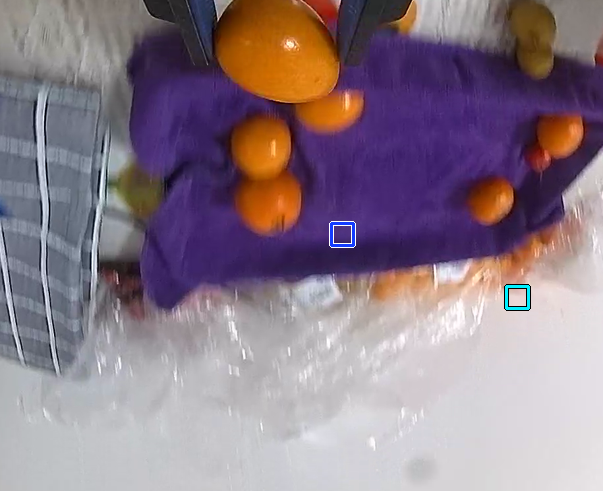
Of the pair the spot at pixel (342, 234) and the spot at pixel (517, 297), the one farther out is the spot at pixel (517, 297).
